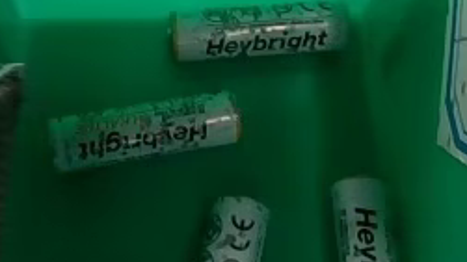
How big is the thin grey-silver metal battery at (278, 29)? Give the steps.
Real span ≈ 4.9 cm
Opposite edges: (174, 36), (346, 25)
Apparent span = √((346 - 174)² + (36 - 25)²) = 172 px
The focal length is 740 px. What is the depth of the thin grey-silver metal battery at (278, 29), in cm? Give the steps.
Depth = focal length · real span / apparent span = 740 · 4.9 / 172 = 21.1 cm
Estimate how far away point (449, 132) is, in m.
0.157
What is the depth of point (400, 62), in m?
0.185
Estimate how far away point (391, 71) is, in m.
0.190
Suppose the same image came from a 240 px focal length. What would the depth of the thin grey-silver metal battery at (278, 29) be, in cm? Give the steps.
Depth = focal length · real span / apparent span = 240 · 4.9 / 172 = 6.8 cm
